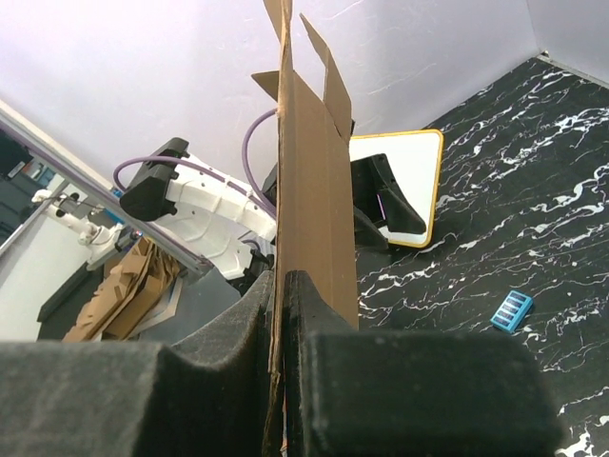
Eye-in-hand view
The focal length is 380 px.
How do the spot at pixel (567, 30) and the spot at pixel (58, 207) compare, which is closer to the camera?
Measured from the camera, the closer of the spot at pixel (567, 30) and the spot at pixel (58, 207) is the spot at pixel (567, 30).

Is the spot at pixel (298, 290) more than 80 millimeters from where the picture was taken?
Yes

quick q: the spot at pixel (36, 249) under 2000 millimeters from the cam?
No

At what distance from the camera does the spot at pixel (31, 301) appear? No need to be exact.
The range from the camera to the spot at pixel (31, 301) is 2310 millimeters.

From where this photo was taken, how far away is the spot at pixel (172, 381)? No need to be exact.
From the viewpoint of this photo, the spot at pixel (172, 381) is 41 millimeters away.

